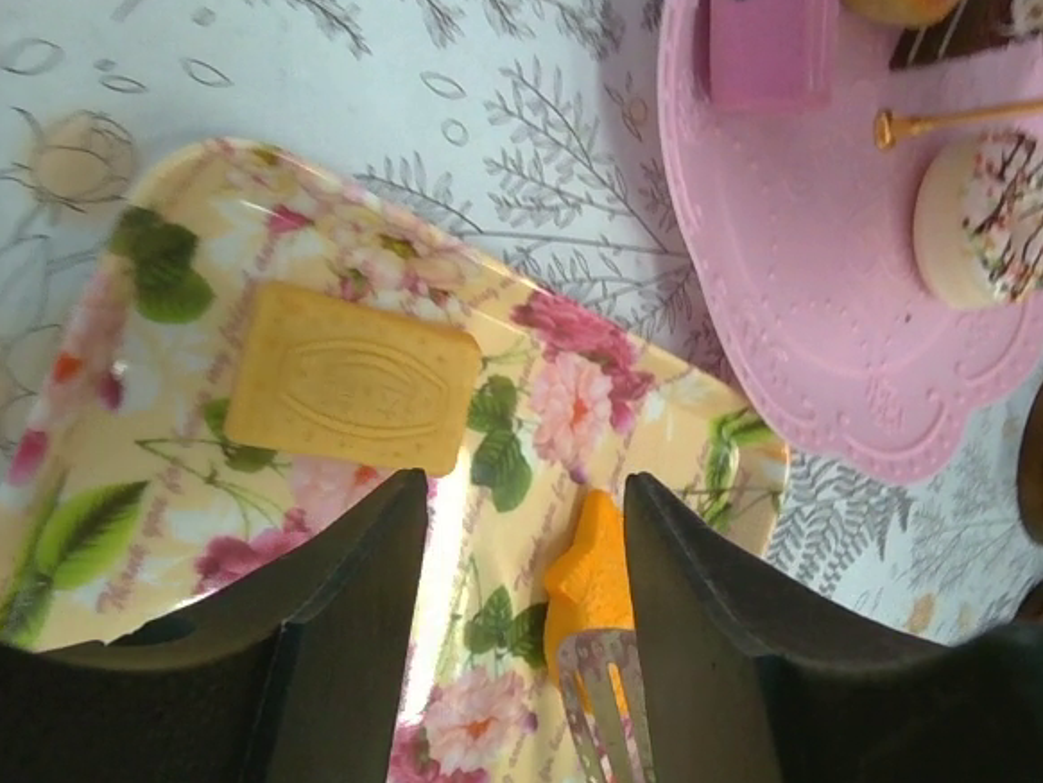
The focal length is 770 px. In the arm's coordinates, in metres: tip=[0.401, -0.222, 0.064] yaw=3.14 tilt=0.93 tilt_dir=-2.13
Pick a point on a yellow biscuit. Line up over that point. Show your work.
Yellow biscuit: at (357, 373)
Going straight down, the gripper lands at: (423, 449)
Error right in the image: about -0.016 m
Error up in the image: about 0.019 m
Image right, in the arm's axes = (cos(yaw), sin(yaw)) = (cos(3.14), sin(3.14)) = (-1.000, 0.002)
Image up, in the arm's axes = (-sin(yaw), cos(yaw)) = (-0.002, -1.000)
Move = error right * image right + error up * image up = -0.016 * (-1.000, 0.002) + 0.019 * (-0.002, -1.000) = (0.016, -0.019) m
Goal = tip + move = (0.401, -0.222) + (0.016, -0.019) = (0.417, -0.241) m
Length of the move = sqrt(0.016^2 + (-0.019)^2) = 0.025 m
Lined up before moving (within 0.02 m)? 0.025 >= 0.02, so no
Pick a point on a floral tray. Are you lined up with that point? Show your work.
Floral tray: at (146, 507)
Going straight down, the gripper lands at: (423, 449)
Error right in the image: about -0.060 m
Error up in the image: about -0.007 m
Image right, in the arm's axes = (cos(yaw), sin(yaw)) = (cos(3.14), sin(3.14)) = (-1.000, 0.002)
Image up, in the arm's axes = (-sin(yaw), cos(yaw)) = (-0.002, -1.000)
Move = error right * image right + error up * image up = -0.060 * (-1.000, 0.002) + (-0.007) * (-0.002, -1.000) = (0.060, 0.007) m
Goal = tip + move = (0.401, -0.222) + (0.060, 0.007) = (0.461, -0.215) m
Length of the move = sqrt(0.060^2 + 0.007^2) = 0.060 m
Lined up (within 0.02 m)? 0.060 >= 0.02, so no
